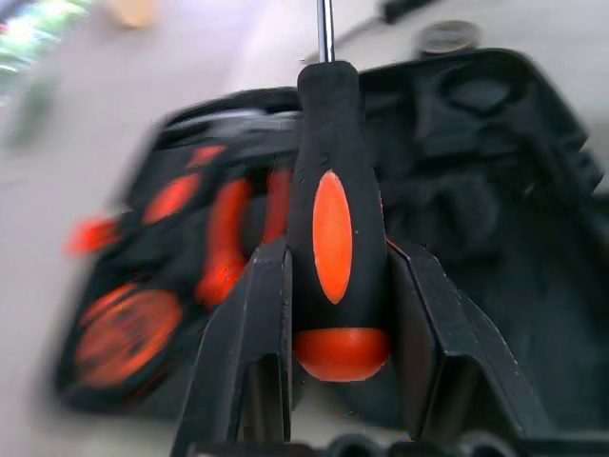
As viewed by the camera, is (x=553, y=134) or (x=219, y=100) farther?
(x=219, y=100)

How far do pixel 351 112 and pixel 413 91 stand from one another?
18.4 centimetres

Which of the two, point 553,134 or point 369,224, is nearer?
point 369,224

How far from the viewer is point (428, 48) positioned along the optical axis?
30.8cm

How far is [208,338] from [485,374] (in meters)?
0.044

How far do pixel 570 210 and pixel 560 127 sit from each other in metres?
0.055

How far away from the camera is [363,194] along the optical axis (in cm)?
9.0

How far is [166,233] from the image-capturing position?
0.233 metres

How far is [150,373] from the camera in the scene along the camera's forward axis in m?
0.179

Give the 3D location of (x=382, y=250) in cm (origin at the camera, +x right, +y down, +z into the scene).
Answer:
(1.7, 0.5, 8.4)

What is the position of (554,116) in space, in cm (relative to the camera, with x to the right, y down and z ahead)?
(14.5, -6.6, 21.6)

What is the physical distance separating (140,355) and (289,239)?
139mm

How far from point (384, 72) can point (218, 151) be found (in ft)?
0.448

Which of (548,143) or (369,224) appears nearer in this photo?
(369,224)

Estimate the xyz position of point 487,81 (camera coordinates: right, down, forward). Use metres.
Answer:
(0.128, -0.104, 0.259)

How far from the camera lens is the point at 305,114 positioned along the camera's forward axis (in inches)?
4.42

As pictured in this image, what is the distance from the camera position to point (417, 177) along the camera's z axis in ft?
0.727

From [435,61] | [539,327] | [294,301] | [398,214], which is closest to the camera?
[294,301]

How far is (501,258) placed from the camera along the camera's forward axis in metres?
0.189

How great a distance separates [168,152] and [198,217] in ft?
0.277

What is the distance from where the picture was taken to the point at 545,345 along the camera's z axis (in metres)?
0.161

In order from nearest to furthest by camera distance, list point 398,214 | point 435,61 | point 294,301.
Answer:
point 294,301
point 398,214
point 435,61

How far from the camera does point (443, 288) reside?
69 millimetres
